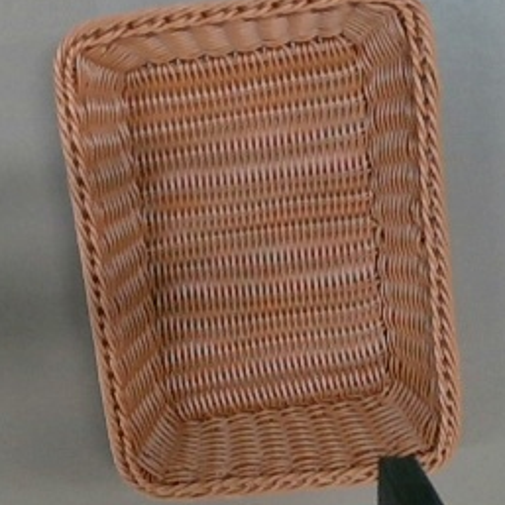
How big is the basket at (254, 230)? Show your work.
Real span ~ 34.2 cm
Opposite edges: (234, 0), (303, 489)
Span in the image = sqrt((303 - 234)**2 + (489 - 0)**2) = 494 px
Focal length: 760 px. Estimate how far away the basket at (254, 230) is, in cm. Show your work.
Depth = focal length * real span / span in the image = 760 * 34.2 / 494 = 52.6 cm
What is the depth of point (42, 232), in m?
0.575
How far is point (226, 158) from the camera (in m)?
0.551
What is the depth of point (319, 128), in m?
0.541
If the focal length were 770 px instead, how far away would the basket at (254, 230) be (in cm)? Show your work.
Depth = focal length * real span / span in the image = 770 * 34.2 / 494 = 53.3 cm
